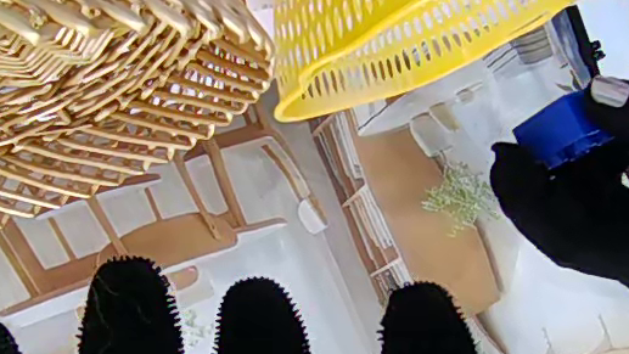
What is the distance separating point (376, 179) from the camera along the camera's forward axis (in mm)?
1092

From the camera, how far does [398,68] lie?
440 millimetres

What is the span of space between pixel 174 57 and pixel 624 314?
3.724 feet

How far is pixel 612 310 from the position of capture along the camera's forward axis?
1198 millimetres

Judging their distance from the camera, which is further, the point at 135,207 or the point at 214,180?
the point at 214,180

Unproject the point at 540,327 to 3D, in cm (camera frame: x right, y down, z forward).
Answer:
(38.7, 25.9, 112.2)

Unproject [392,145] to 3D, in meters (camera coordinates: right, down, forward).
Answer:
(0.130, -0.049, 1.148)

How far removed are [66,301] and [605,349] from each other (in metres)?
0.931

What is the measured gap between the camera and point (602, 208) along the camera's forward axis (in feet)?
0.955

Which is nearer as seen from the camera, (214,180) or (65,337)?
(65,337)

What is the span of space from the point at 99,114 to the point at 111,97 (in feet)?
0.043

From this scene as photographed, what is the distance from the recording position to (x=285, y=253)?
86.2cm

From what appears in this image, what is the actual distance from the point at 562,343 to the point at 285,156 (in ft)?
1.960

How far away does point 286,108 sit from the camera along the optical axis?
35.0 centimetres

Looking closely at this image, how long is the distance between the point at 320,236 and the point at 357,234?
0.292ft

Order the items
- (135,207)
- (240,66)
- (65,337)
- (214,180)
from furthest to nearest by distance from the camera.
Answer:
(214,180) > (135,207) > (65,337) > (240,66)

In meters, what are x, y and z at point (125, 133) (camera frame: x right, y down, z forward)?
(-0.098, -0.022, 0.348)

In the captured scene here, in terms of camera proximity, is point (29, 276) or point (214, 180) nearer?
point (29, 276)

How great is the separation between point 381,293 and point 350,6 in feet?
2.374

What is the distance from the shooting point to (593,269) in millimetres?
285

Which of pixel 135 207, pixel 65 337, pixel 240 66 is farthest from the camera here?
pixel 135 207

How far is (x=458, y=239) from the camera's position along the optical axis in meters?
1.113

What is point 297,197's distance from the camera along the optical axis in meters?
0.922
